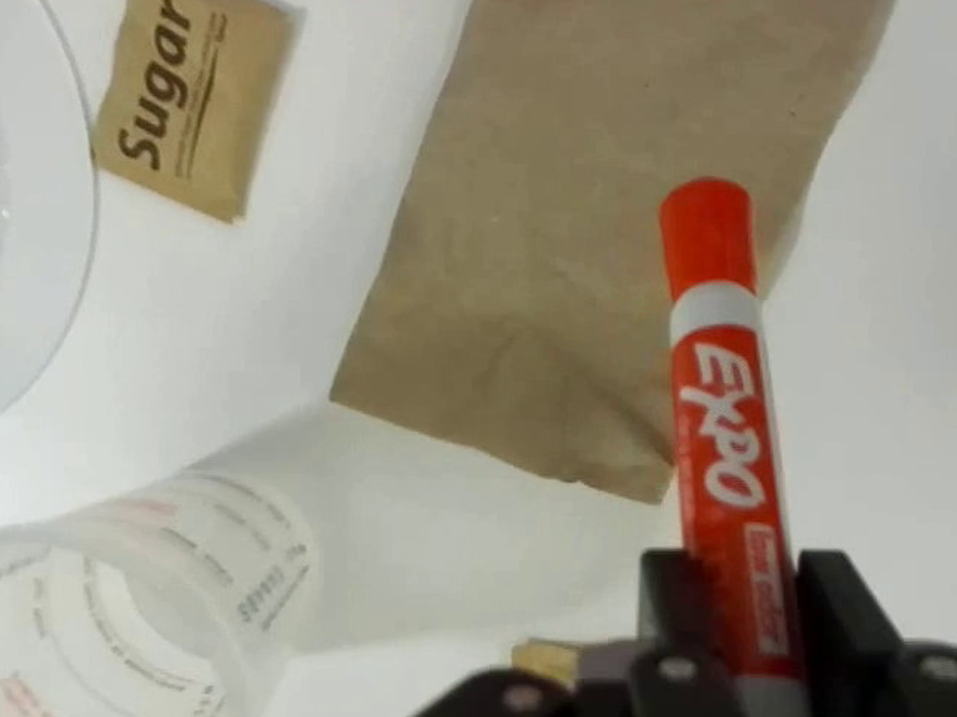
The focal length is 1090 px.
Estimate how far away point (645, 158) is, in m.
0.301
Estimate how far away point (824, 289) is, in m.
0.310
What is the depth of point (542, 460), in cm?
31.2
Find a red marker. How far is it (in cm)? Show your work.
Location: (731, 510)
Opposite edges: (681, 505), (779, 493)
Apparent size = sqrt((779 - 681)^2 + (505 - 493)^2) = 99 px
True size: about 1.5 cm
Distance from the camera = focal length * true size / apparent size = 1090 * 1.5 / 99 = 16.5 cm
